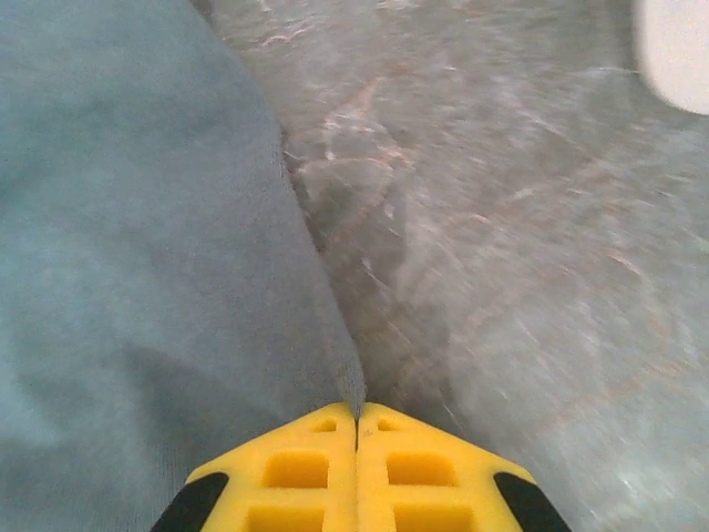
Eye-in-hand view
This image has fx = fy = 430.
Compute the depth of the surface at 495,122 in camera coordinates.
Roughly 10.8 centimetres
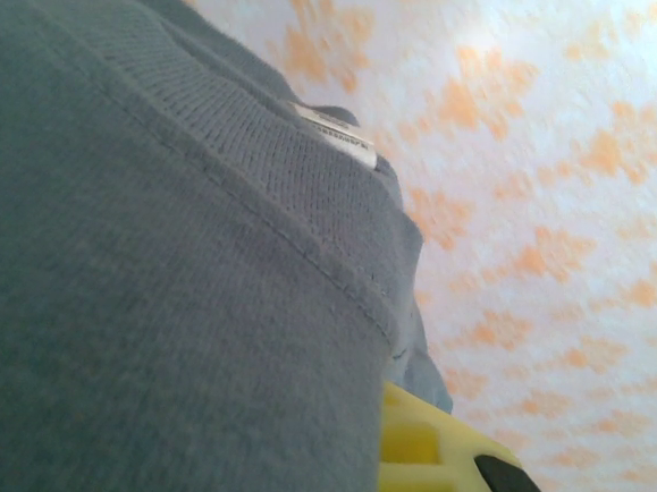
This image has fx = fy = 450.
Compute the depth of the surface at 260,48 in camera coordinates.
Roughly 24.4 centimetres
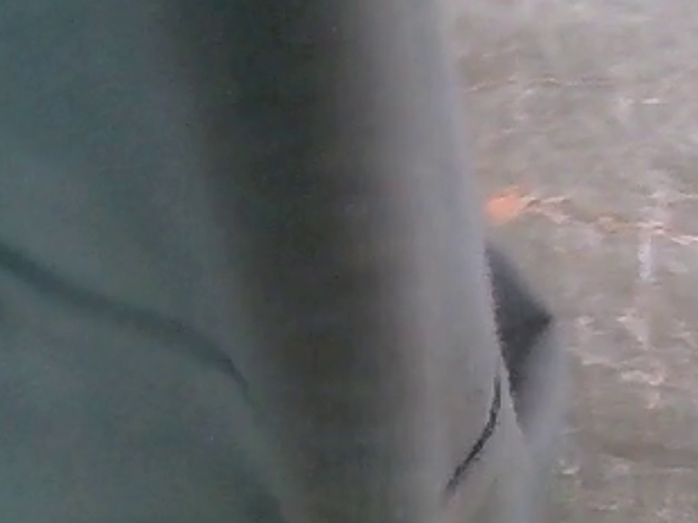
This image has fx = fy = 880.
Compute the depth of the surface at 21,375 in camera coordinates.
Roughly 21.3 centimetres
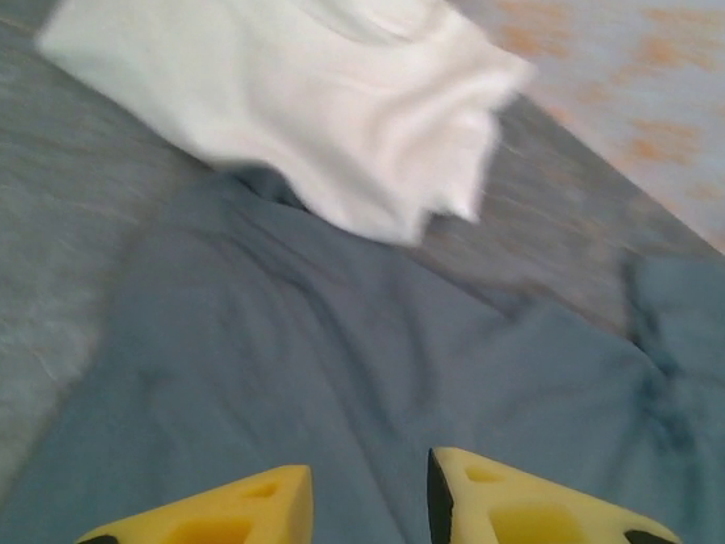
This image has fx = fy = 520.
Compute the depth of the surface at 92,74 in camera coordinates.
Roughly 23.9 centimetres
